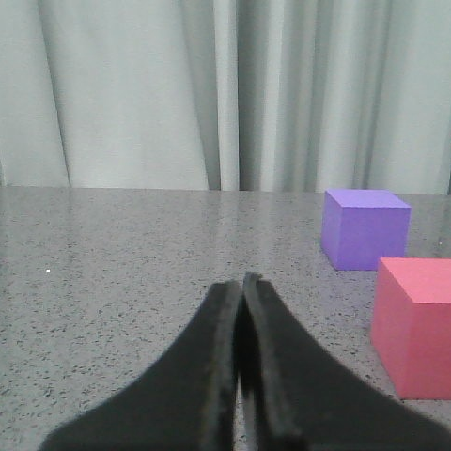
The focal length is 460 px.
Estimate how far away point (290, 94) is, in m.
0.644
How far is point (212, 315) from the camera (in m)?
0.098
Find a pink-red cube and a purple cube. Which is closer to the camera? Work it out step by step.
Pink-red cube: at (446, 326), depth: about 24.0 cm
Purple cube: at (365, 227), depth: about 40.1 cm
Comparison: 24.0 < 40.1
Answer: pink-red cube
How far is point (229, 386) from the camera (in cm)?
7.6
